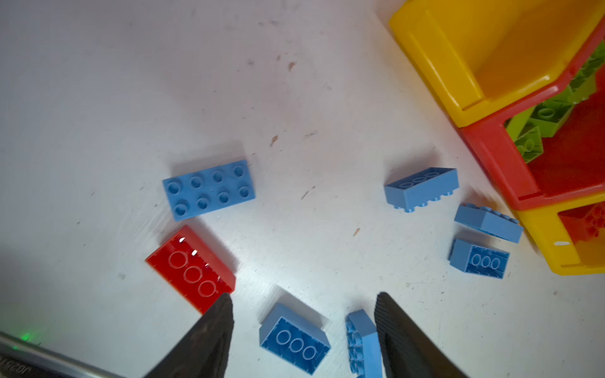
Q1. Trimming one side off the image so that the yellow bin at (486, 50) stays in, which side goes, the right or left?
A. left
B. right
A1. A

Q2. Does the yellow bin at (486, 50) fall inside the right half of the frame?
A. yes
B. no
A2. A

